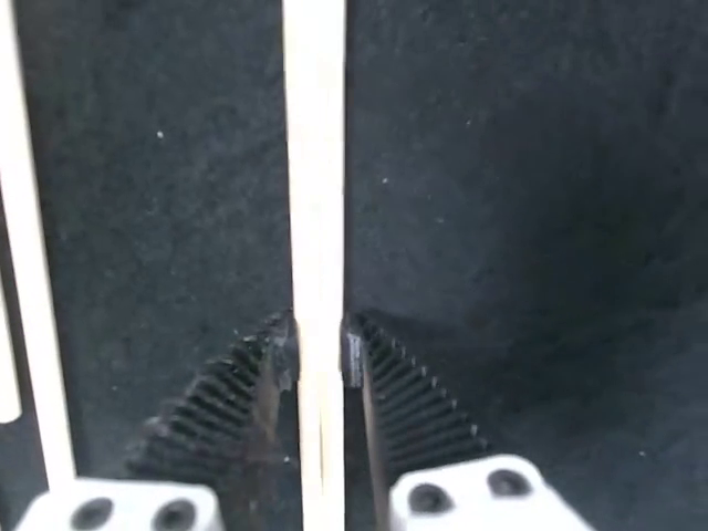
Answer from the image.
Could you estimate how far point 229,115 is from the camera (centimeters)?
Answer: Depth: 10.1 centimeters.
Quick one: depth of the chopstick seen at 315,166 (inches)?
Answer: Maybe 4.2 inches.
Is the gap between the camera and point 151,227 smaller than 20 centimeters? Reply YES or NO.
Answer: YES
